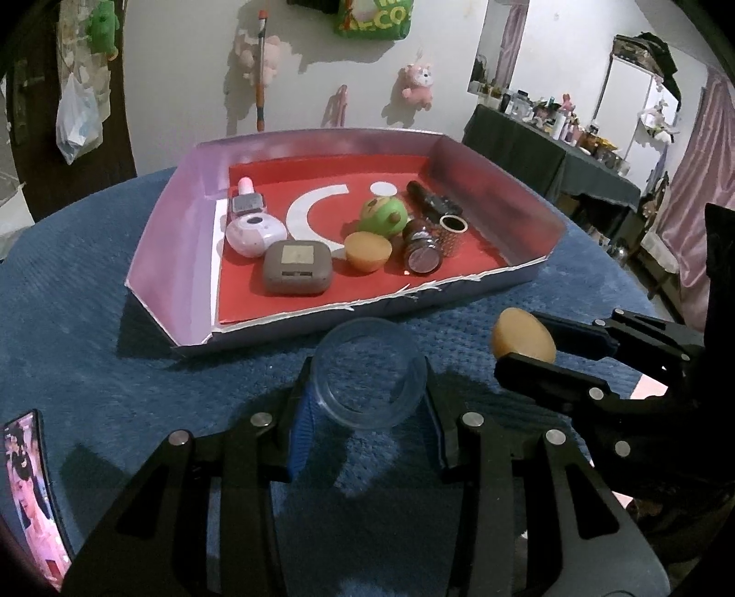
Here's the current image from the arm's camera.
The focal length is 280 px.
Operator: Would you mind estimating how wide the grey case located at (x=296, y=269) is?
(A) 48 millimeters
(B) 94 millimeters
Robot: A
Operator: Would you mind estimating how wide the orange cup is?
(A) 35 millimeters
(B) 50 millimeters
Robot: A
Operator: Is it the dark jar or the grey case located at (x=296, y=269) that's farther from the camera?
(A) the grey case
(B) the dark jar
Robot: B
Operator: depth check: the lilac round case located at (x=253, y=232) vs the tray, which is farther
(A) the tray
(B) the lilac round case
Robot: B
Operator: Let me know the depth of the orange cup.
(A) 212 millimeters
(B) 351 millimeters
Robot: A
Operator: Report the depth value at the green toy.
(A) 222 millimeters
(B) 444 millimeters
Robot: A
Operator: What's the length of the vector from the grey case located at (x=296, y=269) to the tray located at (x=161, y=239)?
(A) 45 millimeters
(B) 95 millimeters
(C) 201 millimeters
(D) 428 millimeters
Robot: B
